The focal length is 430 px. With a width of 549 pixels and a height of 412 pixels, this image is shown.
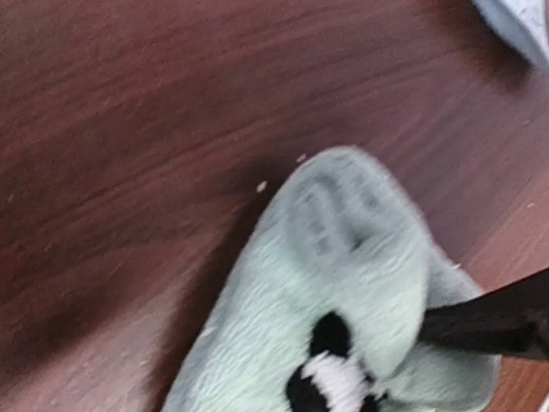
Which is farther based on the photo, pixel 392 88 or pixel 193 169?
pixel 392 88

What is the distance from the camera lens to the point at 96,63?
0.444 ft

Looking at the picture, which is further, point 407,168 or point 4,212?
point 407,168

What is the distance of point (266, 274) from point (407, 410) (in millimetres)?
94

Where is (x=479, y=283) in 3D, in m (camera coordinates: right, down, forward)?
(0.122, 0.045, 0.236)

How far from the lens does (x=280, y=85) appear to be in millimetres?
171

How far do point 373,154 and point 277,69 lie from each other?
2.37 inches

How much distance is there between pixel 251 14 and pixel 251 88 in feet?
0.104

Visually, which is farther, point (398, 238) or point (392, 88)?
point (392, 88)

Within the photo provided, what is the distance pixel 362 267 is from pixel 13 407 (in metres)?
0.126

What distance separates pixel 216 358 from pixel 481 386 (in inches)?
4.48

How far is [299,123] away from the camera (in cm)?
17.5

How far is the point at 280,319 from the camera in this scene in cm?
14.7

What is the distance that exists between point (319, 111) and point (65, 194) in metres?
0.106

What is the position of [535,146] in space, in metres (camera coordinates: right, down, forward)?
(0.190, -0.048, 0.278)

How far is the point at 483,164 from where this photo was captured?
241 mm

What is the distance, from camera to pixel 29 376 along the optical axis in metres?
0.120

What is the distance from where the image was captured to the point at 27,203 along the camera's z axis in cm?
12.4

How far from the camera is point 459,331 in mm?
151

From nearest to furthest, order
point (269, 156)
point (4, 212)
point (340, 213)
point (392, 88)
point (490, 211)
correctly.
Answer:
point (4, 212) → point (340, 213) → point (269, 156) → point (392, 88) → point (490, 211)

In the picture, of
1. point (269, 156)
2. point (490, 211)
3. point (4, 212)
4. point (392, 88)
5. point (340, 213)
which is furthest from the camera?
point (490, 211)

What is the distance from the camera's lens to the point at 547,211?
0.285m

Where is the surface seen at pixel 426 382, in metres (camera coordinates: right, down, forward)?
(0.062, 0.073, 0.162)
